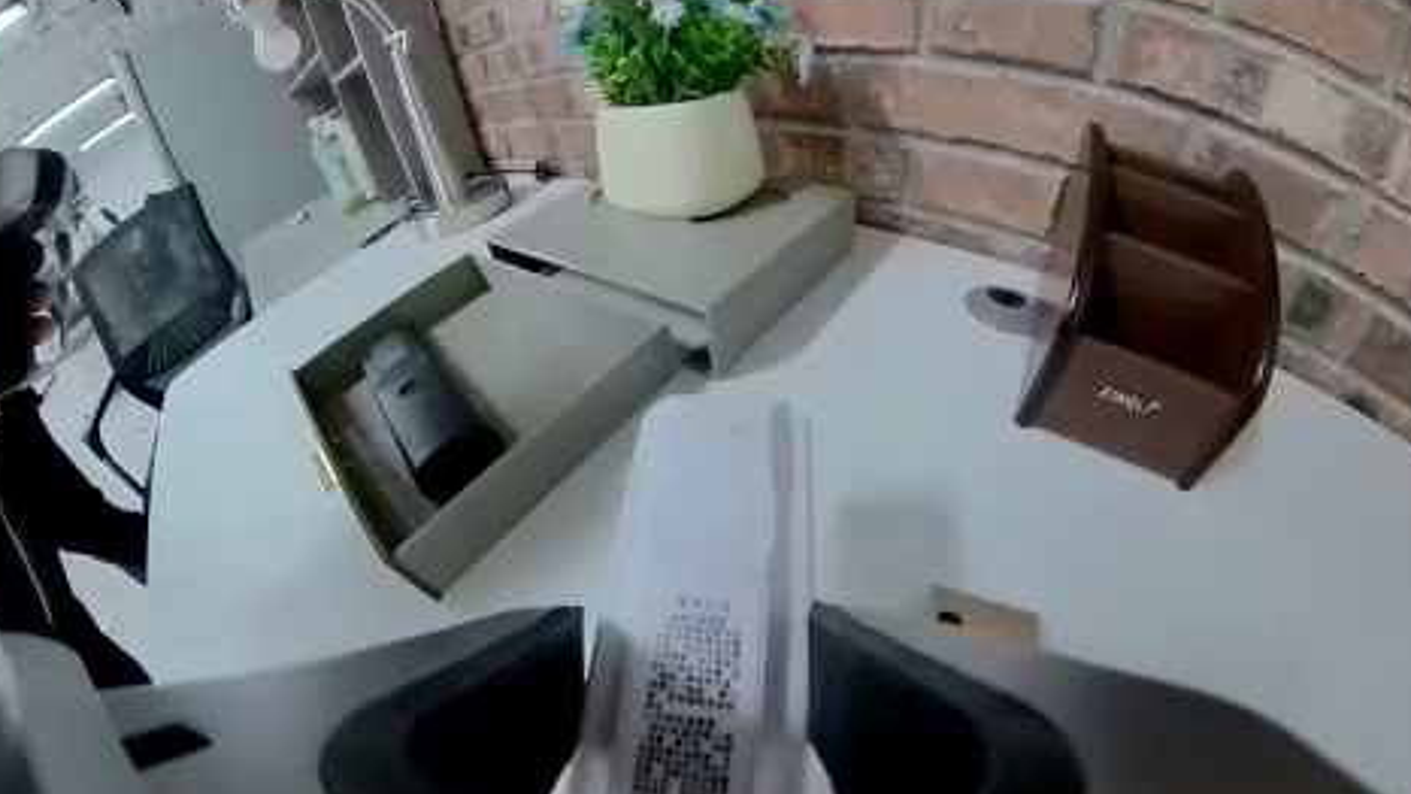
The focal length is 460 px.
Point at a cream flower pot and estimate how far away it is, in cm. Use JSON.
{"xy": [685, 131], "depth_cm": 27.6}
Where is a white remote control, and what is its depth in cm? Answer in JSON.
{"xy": [703, 650], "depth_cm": 8.7}
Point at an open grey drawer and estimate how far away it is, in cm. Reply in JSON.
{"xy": [510, 416], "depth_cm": 26.2}
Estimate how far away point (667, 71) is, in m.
0.259
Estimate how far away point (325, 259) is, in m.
0.637
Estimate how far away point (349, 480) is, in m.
0.206
